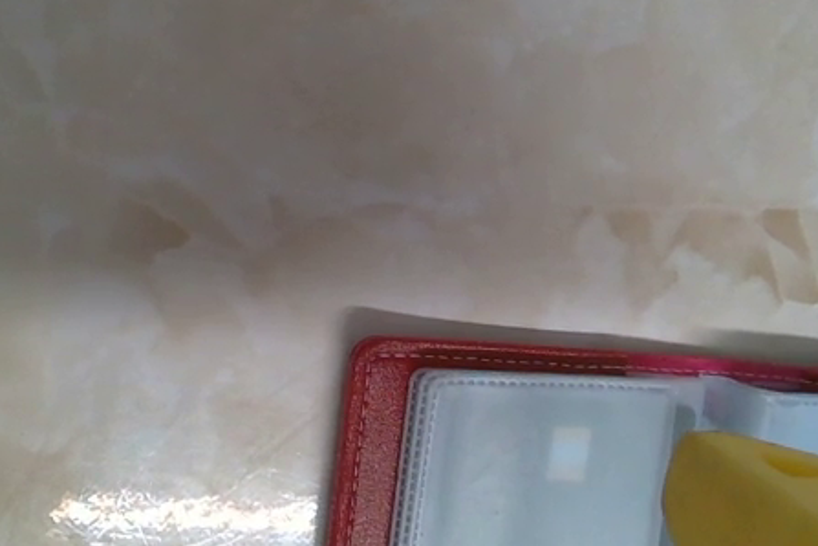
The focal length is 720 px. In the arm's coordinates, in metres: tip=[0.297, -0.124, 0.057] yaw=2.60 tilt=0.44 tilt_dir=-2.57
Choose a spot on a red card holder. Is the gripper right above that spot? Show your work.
Red card holder: pixel (381, 367)
Where the gripper would land: (260, 364)
Offset right in the picture ≈ 0.023 m
Offset up in the picture ≈ 0.000 m
Picture right, in the arm's axes = (cos(yaw), sin(yaw)) = (cos(2.60), sin(2.60)) = (-0.857, 0.516)
Picture up, in the arm's axes = (-sin(yaw), cos(yaw)) = (-0.516, -0.857)
Move = offset right × picture right + offset up × picture up = 0.023 × (-0.857, 0.516) + 0.000 × (-0.516, -0.857) = (-0.020, 0.012) m
New position = tip + move = (0.297, -0.124) + (-0.020, 0.012) = (0.277, -0.112) m
Length of the move = √((-0.020)² + 0.012²) = 0.023 m
Lined up (within 0.02 m)? 0.023 ≥ 0.02, so no
